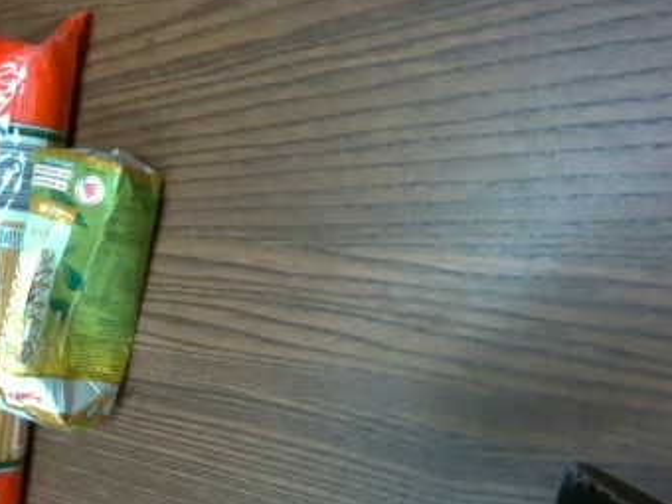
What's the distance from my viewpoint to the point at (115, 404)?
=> about 32.3 centimeters
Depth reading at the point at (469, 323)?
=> about 27.3 centimeters
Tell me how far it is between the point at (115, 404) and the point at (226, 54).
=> about 18.8 centimeters
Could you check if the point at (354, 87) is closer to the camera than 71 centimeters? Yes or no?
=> yes
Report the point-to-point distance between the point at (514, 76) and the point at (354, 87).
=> about 6.6 centimeters
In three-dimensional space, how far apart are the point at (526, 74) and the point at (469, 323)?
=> about 10.2 centimeters
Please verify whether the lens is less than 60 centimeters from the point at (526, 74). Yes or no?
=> yes
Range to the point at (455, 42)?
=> about 27.8 centimeters
